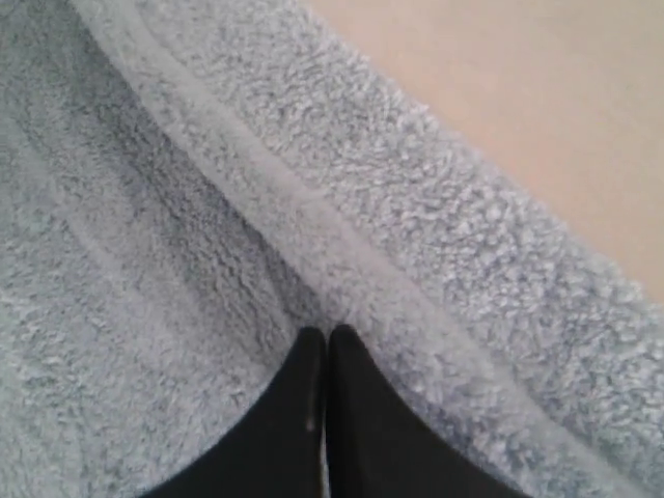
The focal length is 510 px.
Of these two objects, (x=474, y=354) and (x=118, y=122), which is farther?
(x=118, y=122)

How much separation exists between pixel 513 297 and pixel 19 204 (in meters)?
0.13

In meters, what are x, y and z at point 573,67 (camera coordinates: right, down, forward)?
(0.065, -0.042, 0.139)

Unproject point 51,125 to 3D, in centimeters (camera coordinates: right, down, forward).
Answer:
(-8.1, -2.9, 15.0)

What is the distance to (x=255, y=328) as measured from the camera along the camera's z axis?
5.08 inches

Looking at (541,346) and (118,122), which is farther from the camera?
(118,122)

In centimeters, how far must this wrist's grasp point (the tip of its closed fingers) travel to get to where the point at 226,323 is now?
2.9

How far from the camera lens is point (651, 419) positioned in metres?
0.11

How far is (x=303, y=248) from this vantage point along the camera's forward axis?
0.13m

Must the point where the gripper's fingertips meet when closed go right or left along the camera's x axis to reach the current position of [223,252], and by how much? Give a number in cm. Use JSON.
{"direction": "left", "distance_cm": 2.7}

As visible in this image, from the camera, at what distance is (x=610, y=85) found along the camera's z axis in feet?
0.45

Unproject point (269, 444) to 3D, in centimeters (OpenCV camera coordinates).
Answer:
(-0.8, 3.0, 7.0)

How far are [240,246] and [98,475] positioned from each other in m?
0.06

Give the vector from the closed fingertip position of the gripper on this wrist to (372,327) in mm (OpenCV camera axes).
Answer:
(11, -8, 0)

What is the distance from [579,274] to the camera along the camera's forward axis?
0.12 metres

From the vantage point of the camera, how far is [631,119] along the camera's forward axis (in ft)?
0.44

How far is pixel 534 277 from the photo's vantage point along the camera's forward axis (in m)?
0.12

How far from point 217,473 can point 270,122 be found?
0.09m

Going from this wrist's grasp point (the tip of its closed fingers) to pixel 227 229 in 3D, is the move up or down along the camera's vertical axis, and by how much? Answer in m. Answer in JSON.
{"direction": "up", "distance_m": 0.031}

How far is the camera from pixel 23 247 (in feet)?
0.46

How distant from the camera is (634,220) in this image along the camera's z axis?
5.09 inches

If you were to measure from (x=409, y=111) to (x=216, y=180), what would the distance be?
5.4cm

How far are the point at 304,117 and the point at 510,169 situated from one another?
0.06 meters
